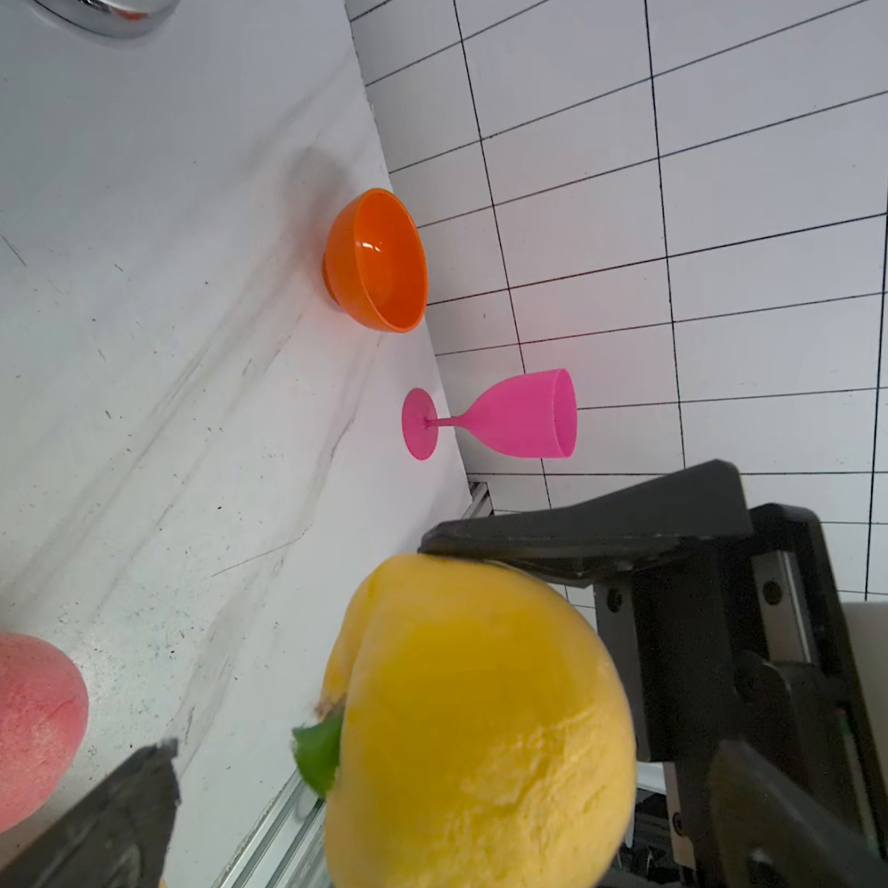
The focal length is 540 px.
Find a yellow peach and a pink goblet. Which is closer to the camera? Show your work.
Yellow peach: pixel (477, 744), depth ~ 9.5 cm
Pink goblet: pixel (518, 413), depth ~ 50.4 cm
Compare the depths: 9.5 < 50.4
Closer: yellow peach
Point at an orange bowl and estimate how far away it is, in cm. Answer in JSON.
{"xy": [377, 259], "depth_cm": 49.4}
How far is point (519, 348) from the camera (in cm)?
62.6
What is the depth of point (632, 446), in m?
0.62
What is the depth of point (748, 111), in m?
0.45
